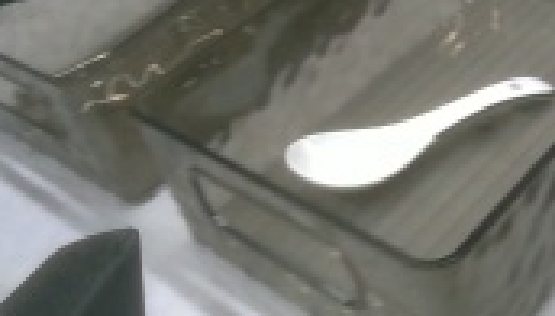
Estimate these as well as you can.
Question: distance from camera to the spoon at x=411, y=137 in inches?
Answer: 12.5

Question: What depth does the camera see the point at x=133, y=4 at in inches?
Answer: 19.2

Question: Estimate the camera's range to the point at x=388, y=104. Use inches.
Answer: 14.2

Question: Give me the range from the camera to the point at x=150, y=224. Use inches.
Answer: 13.3

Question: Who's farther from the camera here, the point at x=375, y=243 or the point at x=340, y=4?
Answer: point at x=340, y=4

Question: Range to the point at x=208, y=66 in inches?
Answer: 11.9

